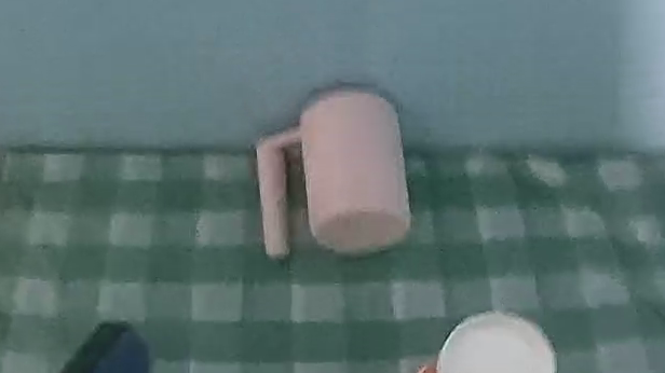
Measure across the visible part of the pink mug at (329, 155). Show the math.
Actual size ~ 11.3 cm
Opposite edges: (323, 94), (339, 252)
Size in the image = sqrt((339 - 323)**2 + (252 - 94)**2) = 159 px
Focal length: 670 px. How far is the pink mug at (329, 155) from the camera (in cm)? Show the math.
Depth = focal length * actual size / size in the image = 670 * 11.3 / 159 = 47.6 cm
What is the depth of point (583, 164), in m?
0.54
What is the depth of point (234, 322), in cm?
42.8
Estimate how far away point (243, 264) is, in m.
0.46
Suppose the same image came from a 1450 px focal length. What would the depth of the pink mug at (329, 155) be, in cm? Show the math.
Depth = focal length * actual size / size in the image = 1450 * 11.3 / 159 = 103.1 cm
